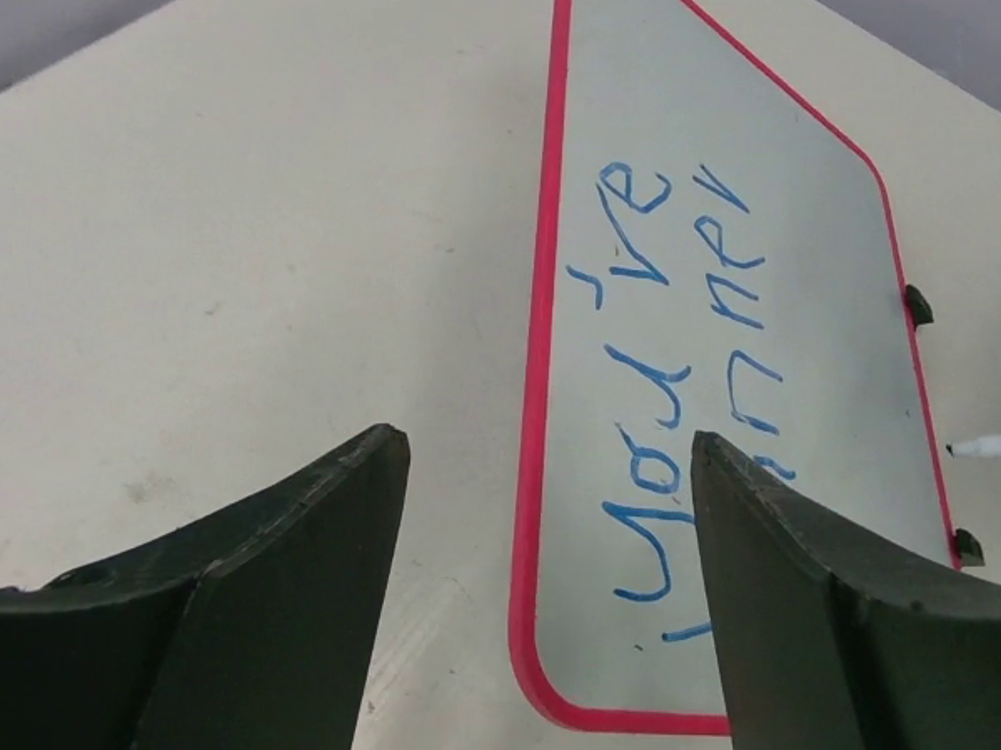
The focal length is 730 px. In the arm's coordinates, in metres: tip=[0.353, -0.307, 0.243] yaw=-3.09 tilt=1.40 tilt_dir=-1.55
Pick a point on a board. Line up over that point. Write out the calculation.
Board: at (716, 320)
Spot straight below the gripper: (513, 531)
Error right in the picture ≈ 0.083 m
Error up in the picture ≈ 0.105 m
Picture right, in the arm's axes = (cos(yaw), sin(yaw)) = (cos(-3.09), sin(-3.09)) = (-0.999, -0.052)
Picture up, in the arm's axes = (-sin(yaw), cos(yaw)) = (0.052, -0.999)
Move = error right × picture right + error up × picture up = 0.083 × (-0.999, -0.052) + 0.105 × (0.052, -0.999) = (-0.077, -0.109) m
Goal = tip + move = (0.353, -0.307) + (-0.077, -0.109) = (0.276, -0.416) m
Length of the move = √((-0.077)² + (-0.109)²) = 0.133 m
Already lined up (within 0.02 m)? 0.133 ≥ 0.02, so no
